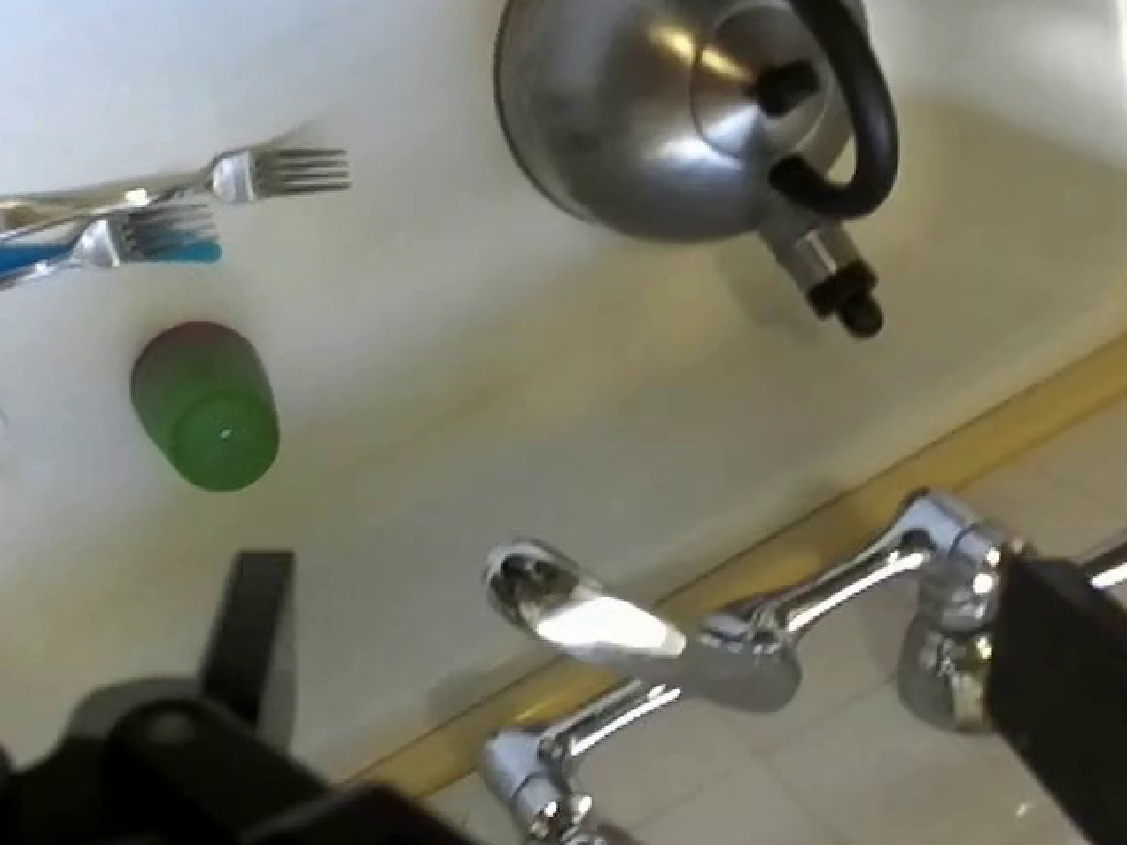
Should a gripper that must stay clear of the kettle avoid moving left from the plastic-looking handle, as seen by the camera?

yes

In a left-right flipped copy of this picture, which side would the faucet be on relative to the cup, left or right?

left

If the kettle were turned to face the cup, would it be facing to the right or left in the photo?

left

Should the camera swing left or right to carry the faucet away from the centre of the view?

left

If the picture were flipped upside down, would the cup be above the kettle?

yes

